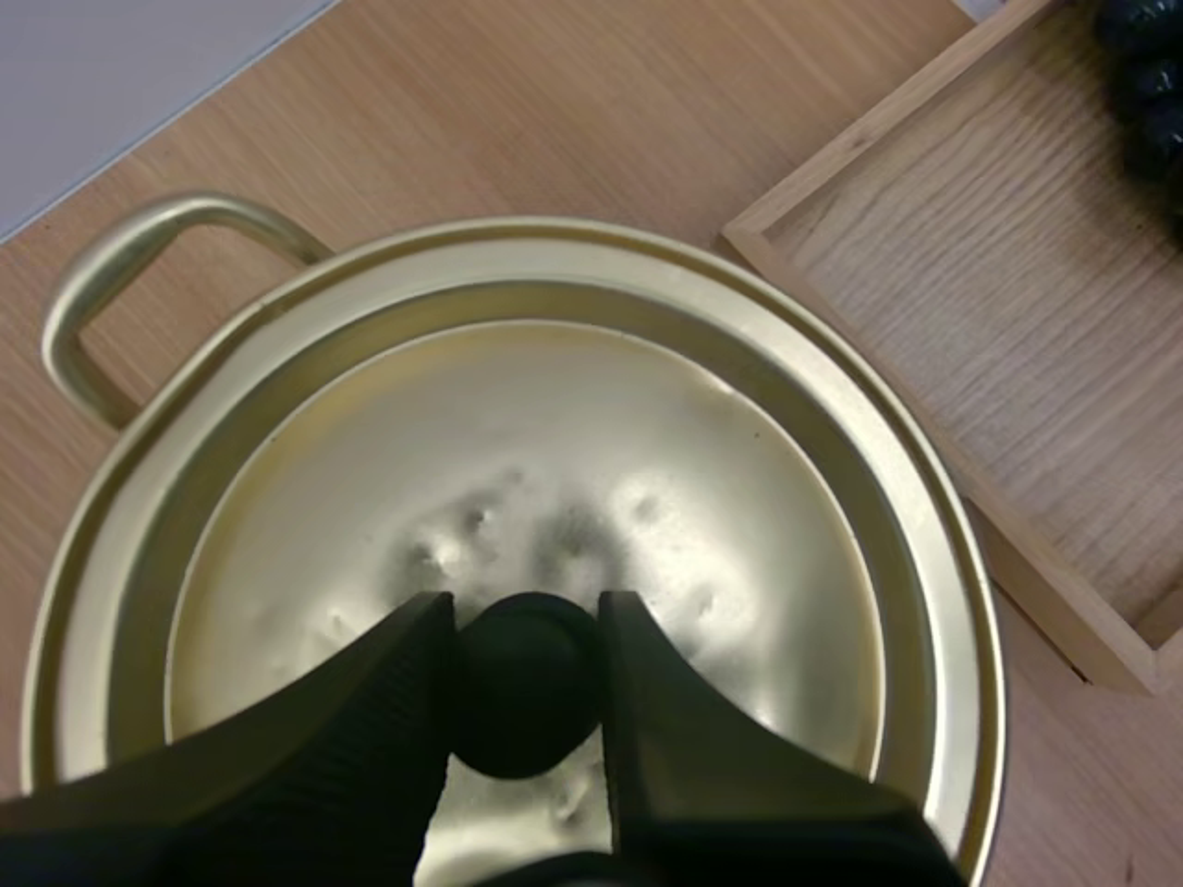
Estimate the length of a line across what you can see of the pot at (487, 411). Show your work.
Actual size ≈ 16.1 cm
Edge pixels: (91, 485), (982, 570)
Size in pixels = √((982 − 91)² + (570 − 485)²) = 895 px
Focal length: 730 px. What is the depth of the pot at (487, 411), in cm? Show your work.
Depth = focal length × actual size / size in pixels = 730 × 16.1 / 895 = 13.1 cm
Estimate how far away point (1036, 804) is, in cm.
19.1
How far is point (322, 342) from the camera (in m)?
0.137
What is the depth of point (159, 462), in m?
0.131
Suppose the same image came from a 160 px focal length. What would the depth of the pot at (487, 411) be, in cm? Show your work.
Depth = focal length × actual size / size in pixels = 160 × 16.1 / 895 = 2.9 cm
